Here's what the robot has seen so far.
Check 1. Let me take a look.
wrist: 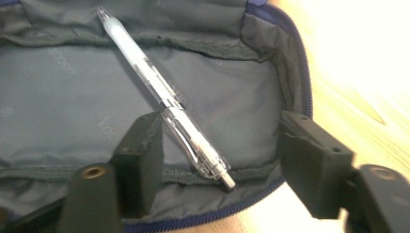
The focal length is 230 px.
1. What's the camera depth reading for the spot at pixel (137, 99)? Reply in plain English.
Roughly 154 mm from the viewpoint.
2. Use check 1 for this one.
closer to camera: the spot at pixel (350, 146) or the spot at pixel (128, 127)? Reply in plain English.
The spot at pixel (128, 127), I think.
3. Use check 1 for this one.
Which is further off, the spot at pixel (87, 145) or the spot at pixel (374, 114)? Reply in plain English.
The spot at pixel (374, 114) is the more distant one.
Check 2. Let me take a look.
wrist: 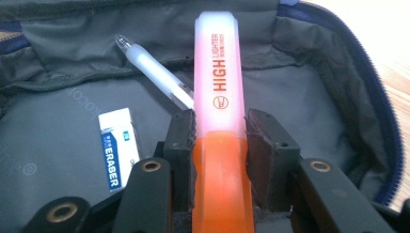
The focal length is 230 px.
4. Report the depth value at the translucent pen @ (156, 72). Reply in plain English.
About 130 mm from the camera.
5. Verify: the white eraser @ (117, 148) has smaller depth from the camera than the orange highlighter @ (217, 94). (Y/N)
N.
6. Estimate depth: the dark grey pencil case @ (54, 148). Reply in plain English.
126 mm or so.
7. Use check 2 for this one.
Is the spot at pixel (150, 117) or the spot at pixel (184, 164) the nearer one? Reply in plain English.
The spot at pixel (184, 164) is closest.
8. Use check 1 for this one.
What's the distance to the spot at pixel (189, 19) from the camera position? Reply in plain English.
I'd say 165 mm.
